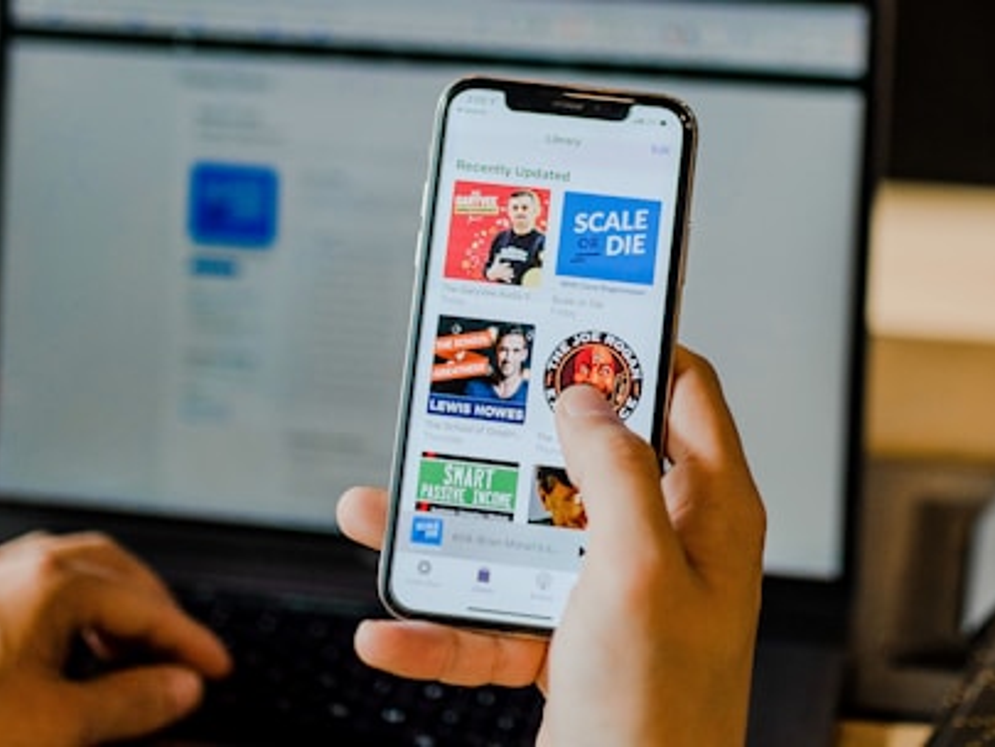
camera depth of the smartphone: 69.1 cm.
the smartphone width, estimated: 6.8 cm.
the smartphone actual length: 14.2 cm.
